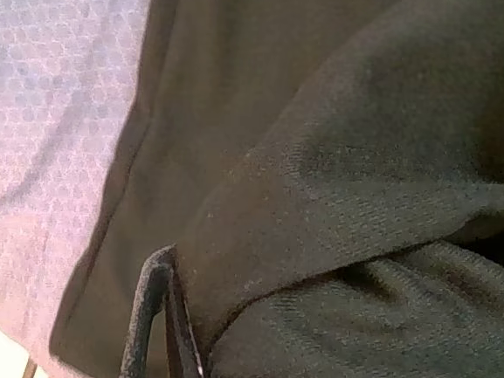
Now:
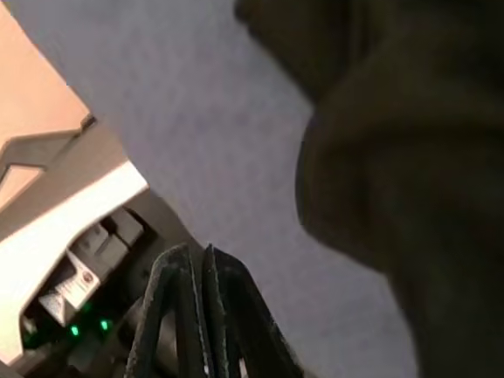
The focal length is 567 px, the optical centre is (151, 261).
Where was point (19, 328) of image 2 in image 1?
out of view
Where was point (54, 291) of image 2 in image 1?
out of view
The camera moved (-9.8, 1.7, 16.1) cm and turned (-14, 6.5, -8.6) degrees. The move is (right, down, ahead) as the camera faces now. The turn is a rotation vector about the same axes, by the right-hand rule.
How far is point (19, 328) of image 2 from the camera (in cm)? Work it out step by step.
In image 1: out of view, so can't triangulate
Depth by eye ≈ 69.1 cm
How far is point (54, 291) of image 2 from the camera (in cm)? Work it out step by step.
In image 1: out of view, so can't triangulate
Depth by eye ≈ 67.4 cm
